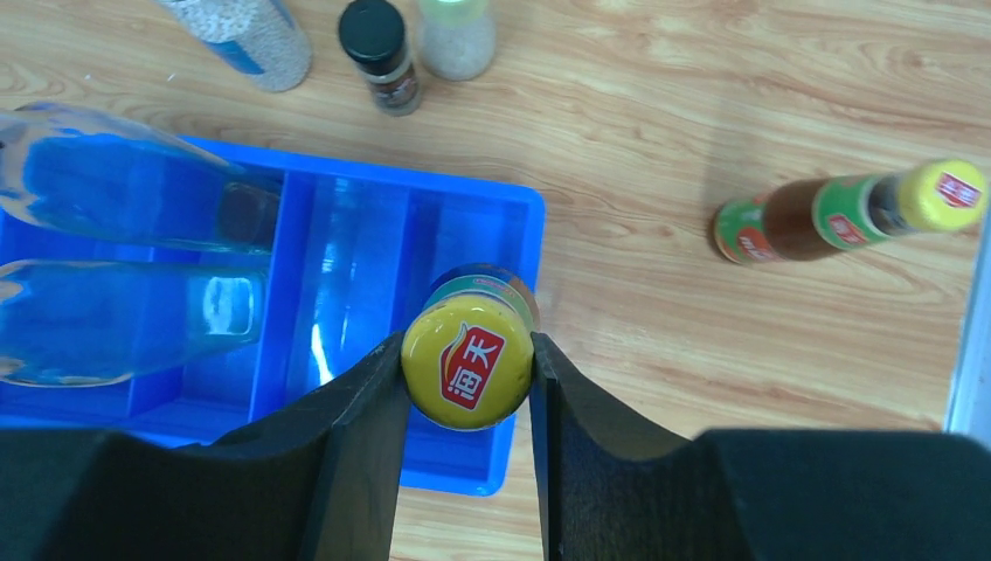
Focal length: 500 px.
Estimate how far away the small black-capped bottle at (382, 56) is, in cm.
31.2
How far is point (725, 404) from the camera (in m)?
0.41
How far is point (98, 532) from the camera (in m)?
0.03
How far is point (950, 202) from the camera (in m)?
0.22
